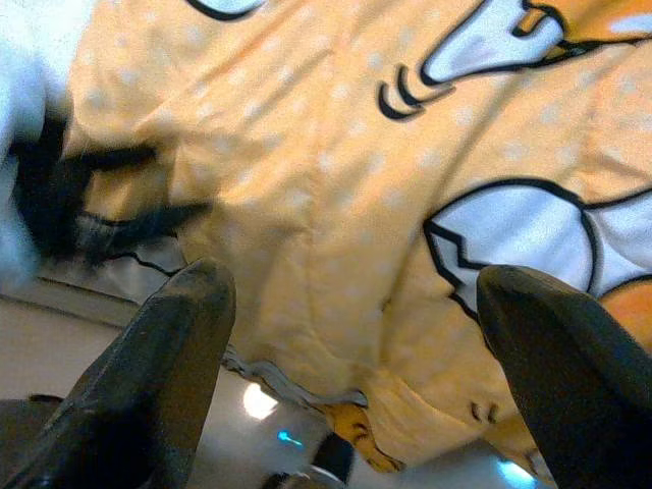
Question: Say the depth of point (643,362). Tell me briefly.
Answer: Depth: 2.5 inches.

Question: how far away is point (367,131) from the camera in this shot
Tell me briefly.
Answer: I'd say 9.4 inches.

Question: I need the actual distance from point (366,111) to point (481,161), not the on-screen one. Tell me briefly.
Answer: They're about 2.8 inches apart.

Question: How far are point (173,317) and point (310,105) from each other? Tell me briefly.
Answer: I get 7.9 inches.

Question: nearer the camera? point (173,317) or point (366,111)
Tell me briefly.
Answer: Point (173,317) is nearer.

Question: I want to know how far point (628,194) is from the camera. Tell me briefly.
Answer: It's roughly 8.6 inches from the lens.

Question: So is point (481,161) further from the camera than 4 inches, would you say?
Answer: yes

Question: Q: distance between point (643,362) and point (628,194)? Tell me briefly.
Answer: About 7.8 inches.

